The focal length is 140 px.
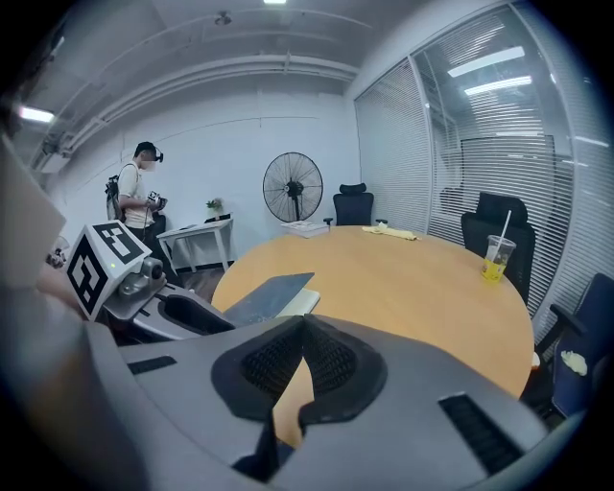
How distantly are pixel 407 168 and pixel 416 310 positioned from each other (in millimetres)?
1465

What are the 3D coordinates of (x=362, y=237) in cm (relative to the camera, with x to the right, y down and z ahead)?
(28.0, -2.2, 69.0)

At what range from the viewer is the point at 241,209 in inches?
76.19

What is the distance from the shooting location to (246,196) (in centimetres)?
189.6

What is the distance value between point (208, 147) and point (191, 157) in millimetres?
292

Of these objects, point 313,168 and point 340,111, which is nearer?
point 313,168

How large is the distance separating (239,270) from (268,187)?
1305mm

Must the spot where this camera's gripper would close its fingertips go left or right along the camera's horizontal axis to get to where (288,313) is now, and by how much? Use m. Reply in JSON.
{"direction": "left", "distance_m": 0.025}

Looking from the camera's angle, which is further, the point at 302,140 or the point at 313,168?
the point at 302,140

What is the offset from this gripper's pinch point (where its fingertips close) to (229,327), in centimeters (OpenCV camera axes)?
(-9.1, 5.8, 5.2)

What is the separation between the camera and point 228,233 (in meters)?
1.986

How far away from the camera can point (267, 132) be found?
5.608 ft

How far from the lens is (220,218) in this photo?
6.047 ft

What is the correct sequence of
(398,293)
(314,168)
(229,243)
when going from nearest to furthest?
1. (398,293)
2. (314,168)
3. (229,243)

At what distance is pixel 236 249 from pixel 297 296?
2065 millimetres

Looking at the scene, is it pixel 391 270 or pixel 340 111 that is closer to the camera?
pixel 391 270

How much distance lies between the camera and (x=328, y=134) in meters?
1.857

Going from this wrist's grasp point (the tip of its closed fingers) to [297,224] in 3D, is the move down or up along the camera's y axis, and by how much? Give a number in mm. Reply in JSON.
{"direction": "up", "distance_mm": 155}

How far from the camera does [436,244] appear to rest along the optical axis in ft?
1.762

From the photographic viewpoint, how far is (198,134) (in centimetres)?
147.4

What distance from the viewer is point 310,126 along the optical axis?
178.9 cm

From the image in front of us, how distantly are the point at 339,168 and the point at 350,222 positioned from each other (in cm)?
88.0

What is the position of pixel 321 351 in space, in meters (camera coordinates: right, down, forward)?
(0.010, 0.069, 0.078)

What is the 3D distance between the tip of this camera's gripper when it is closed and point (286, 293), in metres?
0.212

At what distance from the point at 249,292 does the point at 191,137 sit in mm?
2458

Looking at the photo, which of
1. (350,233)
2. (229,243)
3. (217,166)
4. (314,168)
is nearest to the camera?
(350,233)

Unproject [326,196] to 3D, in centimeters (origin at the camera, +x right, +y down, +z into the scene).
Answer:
(30.8, -66.8, 205.0)
